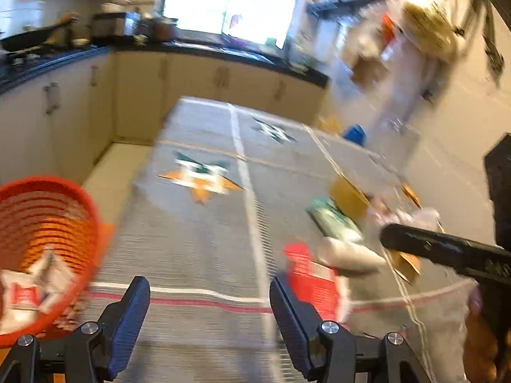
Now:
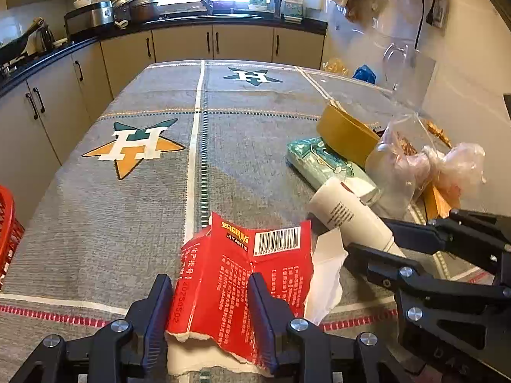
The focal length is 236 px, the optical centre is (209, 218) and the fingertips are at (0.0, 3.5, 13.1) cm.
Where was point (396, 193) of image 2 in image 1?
[374, 241]
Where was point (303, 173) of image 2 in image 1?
[319, 222]
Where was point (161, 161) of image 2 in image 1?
[227, 196]
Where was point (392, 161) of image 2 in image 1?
[375, 221]
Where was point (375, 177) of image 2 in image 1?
[362, 230]
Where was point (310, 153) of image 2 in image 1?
[325, 209]
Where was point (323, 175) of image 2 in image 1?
[333, 226]
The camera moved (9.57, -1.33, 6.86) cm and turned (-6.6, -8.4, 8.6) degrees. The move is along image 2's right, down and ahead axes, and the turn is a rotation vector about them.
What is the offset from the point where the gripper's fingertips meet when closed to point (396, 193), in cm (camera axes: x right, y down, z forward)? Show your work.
In image 1: (374, 241)
Lens distortion: too large to triangulate
Depth ≈ 16.0 cm
Right of the camera ≈ 16.5 cm
Down from the camera ≈ -2.2 cm
From the fingertips = (right, down, depth) - fingertips = (16.5, -2.2, 16.0) - (0.0, 3.5, 13.1) = (16.5, -5.7, 2.9) cm
Between the fingers? no
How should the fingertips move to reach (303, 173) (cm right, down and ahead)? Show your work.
In image 1: (319, 222)
Lens distortion: too large to triangulate
Depth ≈ 17.8 cm
Right of the camera ≈ 7.5 cm
Down from the camera ≈ -3.7 cm
From the fingertips = (right, down, depth) - fingertips = (7.5, -3.7, 17.8) - (0.0, 3.5, 13.1) = (7.5, -7.2, 4.7) cm
Between the fingers? no
